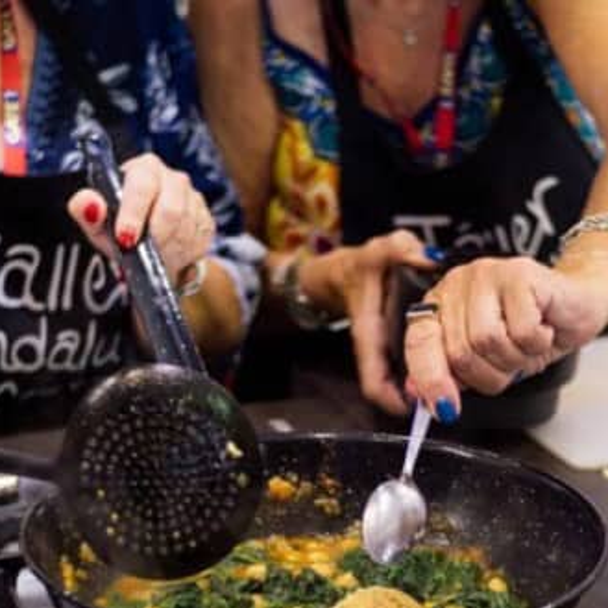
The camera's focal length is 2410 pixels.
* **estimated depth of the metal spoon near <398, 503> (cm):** 126.9
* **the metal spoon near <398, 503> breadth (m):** 0.031
